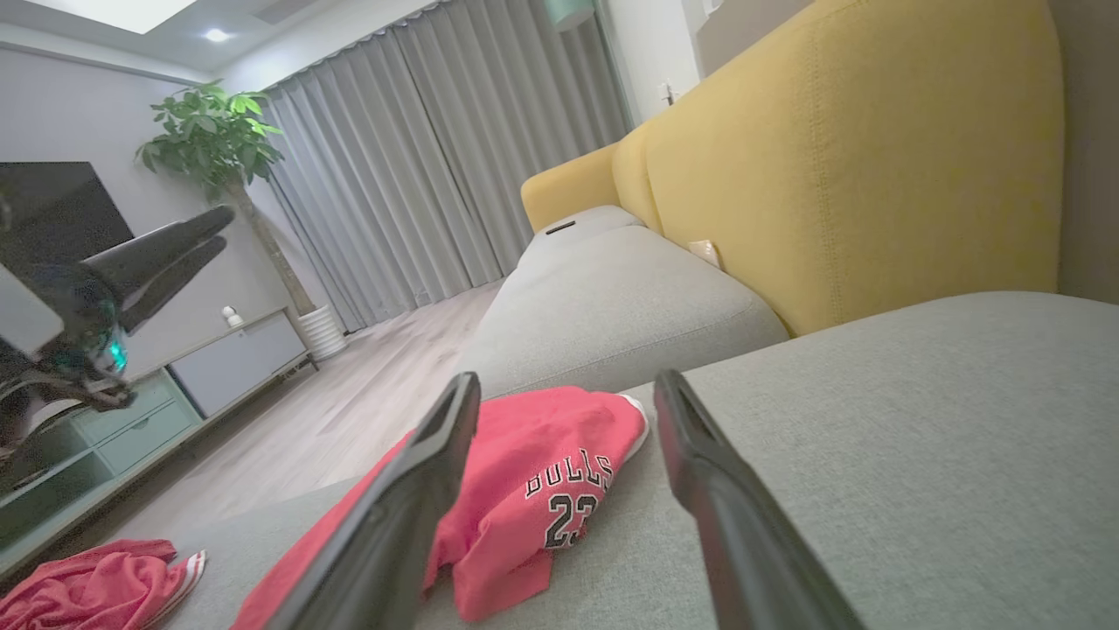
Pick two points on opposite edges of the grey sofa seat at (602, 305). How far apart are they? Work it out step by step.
Actual span ≈ 49.4 cm
Opposite edges: (468, 346), (720, 271)
Apparent span = √((720 - 468)² + (346 - 271)²) = 263 px
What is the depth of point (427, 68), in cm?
334.3
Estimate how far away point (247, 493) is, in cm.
153.9
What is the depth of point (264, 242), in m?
3.198
